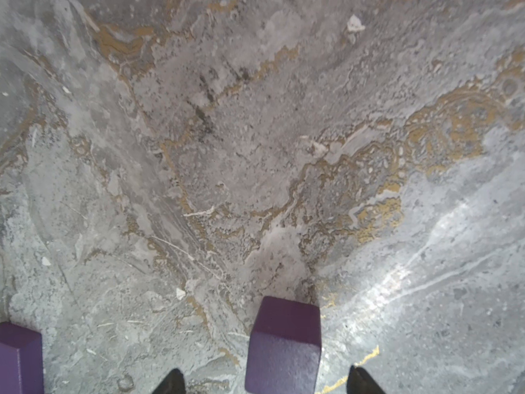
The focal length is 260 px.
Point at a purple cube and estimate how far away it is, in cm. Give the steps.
Position in the image: (282, 348)
Opposite edges: (248, 344), (320, 358)
Apparent size = sqrt((320 - 248)^2 + (358 - 344)^2) = 73 px
Real size ≈ 3.0 cm
Distance from the camera = focal length * real size / apparent size = 260 * 3.0 / 73 = 10.7 cm
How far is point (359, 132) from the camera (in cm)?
11.3
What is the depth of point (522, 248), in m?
0.112
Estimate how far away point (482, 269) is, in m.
0.116
